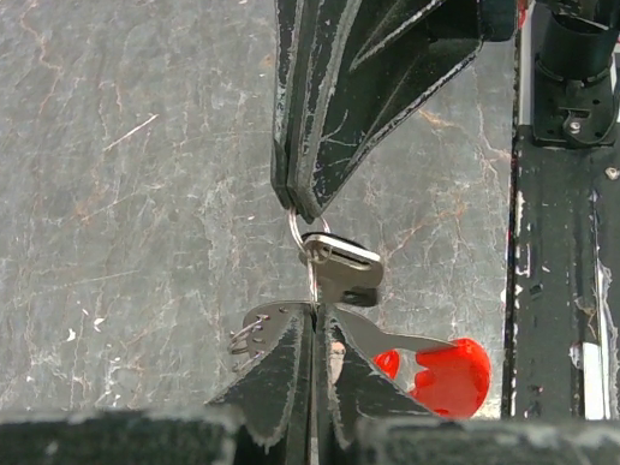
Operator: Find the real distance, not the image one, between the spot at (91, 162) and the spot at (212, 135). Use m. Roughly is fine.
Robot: 0.13 m
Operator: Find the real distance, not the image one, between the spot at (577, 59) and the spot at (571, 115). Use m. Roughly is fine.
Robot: 0.05 m
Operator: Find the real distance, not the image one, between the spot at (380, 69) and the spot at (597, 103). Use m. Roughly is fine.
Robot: 0.41 m
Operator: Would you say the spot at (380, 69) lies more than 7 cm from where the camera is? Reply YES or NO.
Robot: YES
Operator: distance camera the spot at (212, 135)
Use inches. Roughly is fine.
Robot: 21 in
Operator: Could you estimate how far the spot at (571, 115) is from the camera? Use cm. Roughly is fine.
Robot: 46 cm
